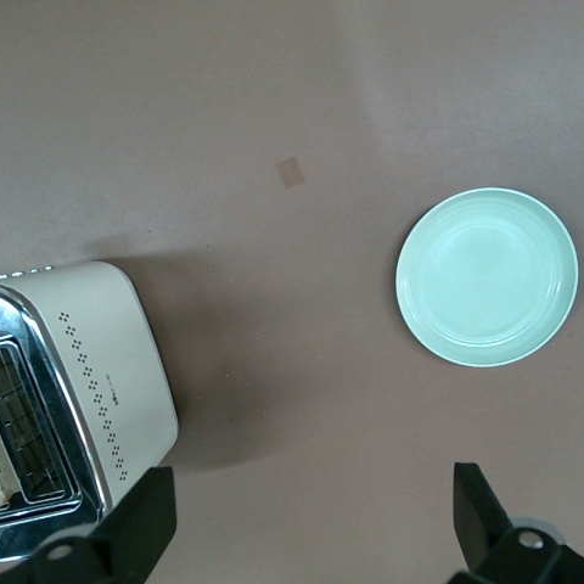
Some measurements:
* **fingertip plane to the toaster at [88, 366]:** 25.5 centimetres.
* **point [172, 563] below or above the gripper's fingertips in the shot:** Below.
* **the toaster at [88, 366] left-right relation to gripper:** Left.
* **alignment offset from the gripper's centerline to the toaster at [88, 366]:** Left: 22.3 centimetres, down: 2.3 centimetres.
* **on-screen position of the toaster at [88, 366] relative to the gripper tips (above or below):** Above.
